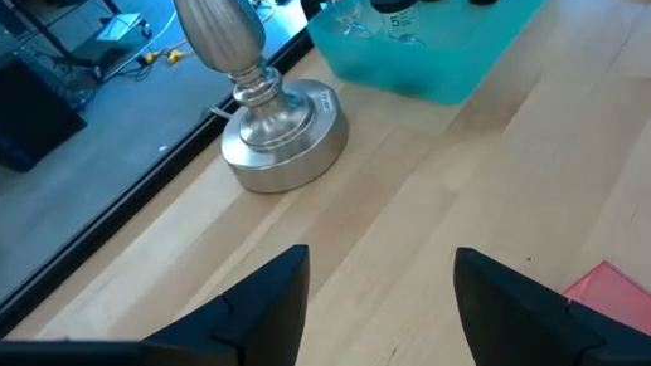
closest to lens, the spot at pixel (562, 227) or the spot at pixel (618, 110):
The spot at pixel (562, 227).
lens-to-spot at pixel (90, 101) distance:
283.7 centimetres.
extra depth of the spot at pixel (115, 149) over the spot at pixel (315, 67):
180.0 centimetres.
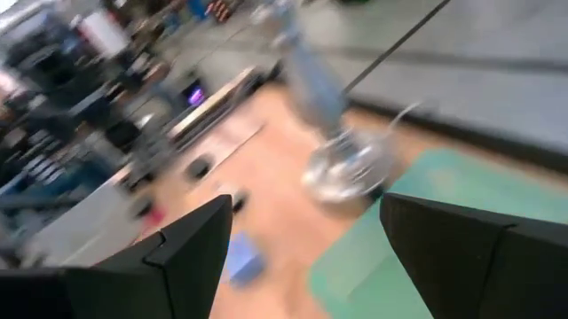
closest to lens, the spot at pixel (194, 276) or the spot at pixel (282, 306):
The spot at pixel (194, 276).
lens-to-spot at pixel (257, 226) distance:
42.9 centimetres.
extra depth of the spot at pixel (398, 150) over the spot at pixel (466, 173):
6.6 centimetres.
